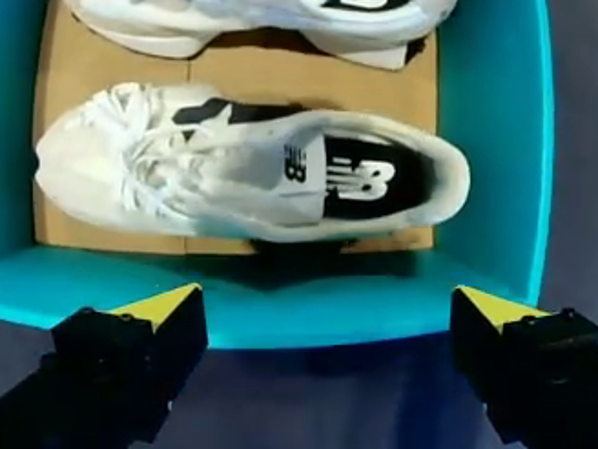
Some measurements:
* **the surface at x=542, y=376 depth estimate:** 6.7cm
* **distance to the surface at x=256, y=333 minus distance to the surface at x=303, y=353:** -15.6cm
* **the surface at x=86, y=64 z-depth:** 26.1cm
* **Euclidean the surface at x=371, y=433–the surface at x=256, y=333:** 27.3cm
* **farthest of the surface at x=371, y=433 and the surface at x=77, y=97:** the surface at x=371, y=433
